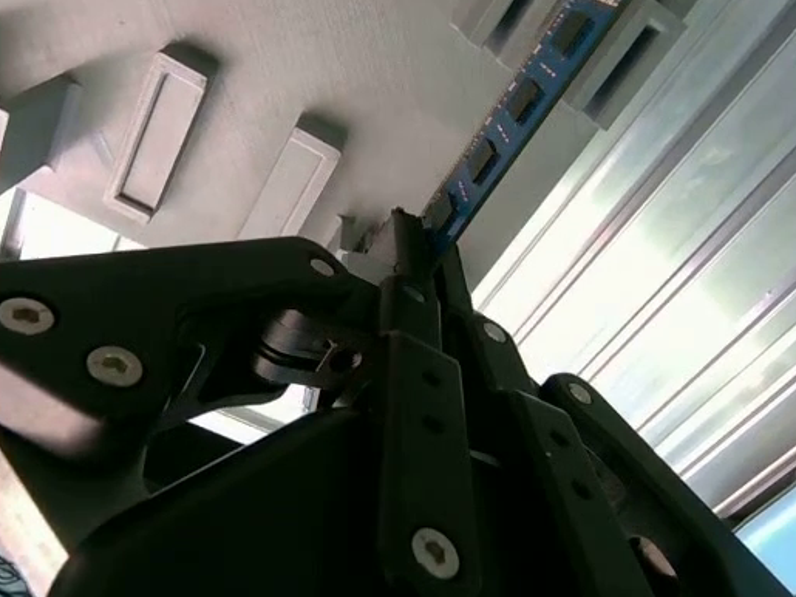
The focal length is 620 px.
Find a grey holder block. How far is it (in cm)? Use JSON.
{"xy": [181, 71], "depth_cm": 18.7}
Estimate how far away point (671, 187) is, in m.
0.223
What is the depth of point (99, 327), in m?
0.079
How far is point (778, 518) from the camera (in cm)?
27.4
